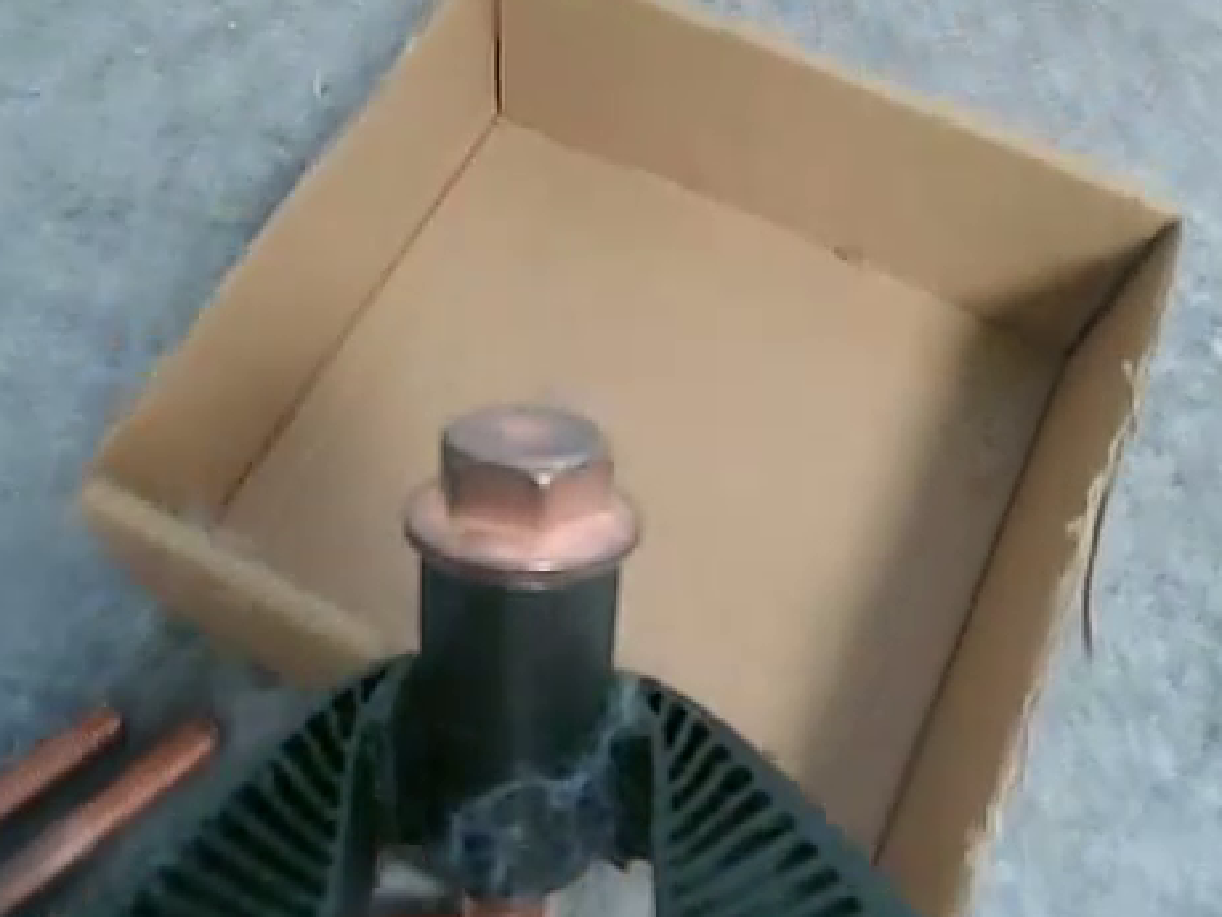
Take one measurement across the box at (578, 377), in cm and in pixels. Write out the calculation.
Actual size ~ 15.8 cm
Endpoints: (248, 251), (1082, 569)
Apparent size = sqrt((1082 - 248)**2 + (569 - 251)**2) = 893 px
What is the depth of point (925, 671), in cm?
24.4
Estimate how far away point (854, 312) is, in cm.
28.0
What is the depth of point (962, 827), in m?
0.192
